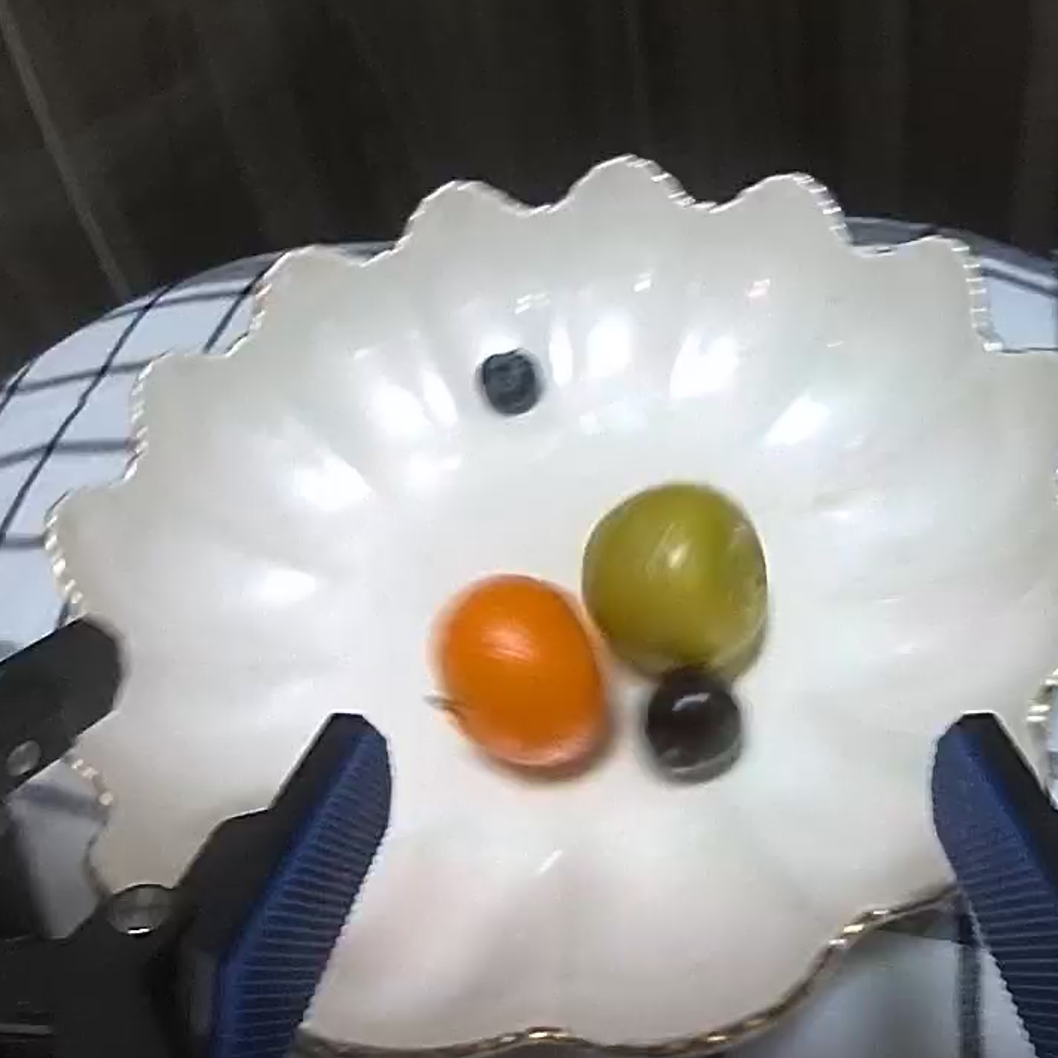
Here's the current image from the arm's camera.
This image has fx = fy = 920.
Input: Answer with the object that is smaller in real life, the green fruit seen at (676, 560) or the blueberry seen at (693, 714). Format: JSON
Output: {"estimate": "blueberry"}
Input: To reach the white scalloped plate seen at (321, 479) in this image, which way should the blueberry seen at (693, 714) go vertically? Format: JSON
Output: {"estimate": "up"}
Input: From the viewpoint of the camera, is the white scalloped plate seen at (321, 479) to the right or left of the blueberry seen at (693, 714)? Format: JSON
Output: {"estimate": "left"}
Input: The green fruit seen at (676, 560) is the destination. Which way should the white scalloped plate seen at (321, 479) be pushed: left or right? Format: JSON
Output: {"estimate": "right"}
